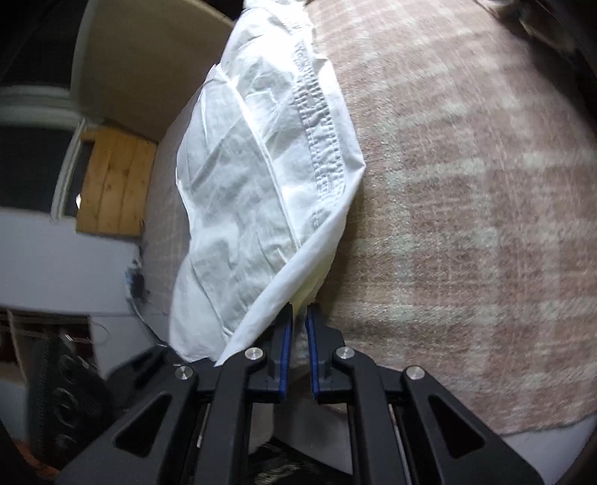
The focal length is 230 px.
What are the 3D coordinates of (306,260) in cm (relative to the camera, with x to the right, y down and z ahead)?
(0.4, 0.5, 11.8)

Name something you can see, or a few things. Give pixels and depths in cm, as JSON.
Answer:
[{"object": "wooden board", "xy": [111, 179], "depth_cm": 56.2}, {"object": "shirt", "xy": [253, 167], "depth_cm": 18.0}]

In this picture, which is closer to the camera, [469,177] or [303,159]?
[469,177]

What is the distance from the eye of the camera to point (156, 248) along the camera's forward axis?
447 millimetres

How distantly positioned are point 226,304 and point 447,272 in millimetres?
172

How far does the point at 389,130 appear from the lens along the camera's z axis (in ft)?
0.390

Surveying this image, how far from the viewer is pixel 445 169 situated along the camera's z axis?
0.096 m

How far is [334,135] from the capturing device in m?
0.138

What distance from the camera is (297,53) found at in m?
0.160

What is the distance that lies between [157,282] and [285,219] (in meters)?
0.412

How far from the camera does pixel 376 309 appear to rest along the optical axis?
120 mm

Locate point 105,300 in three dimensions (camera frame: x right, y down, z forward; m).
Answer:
(-0.658, 0.170, 0.562)

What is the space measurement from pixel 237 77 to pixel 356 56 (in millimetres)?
158

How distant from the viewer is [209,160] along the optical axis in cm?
22.4

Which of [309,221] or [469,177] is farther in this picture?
[309,221]

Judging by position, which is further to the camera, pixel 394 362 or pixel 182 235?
pixel 182 235

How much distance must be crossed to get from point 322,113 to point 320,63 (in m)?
0.062

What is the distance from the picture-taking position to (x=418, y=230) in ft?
0.351
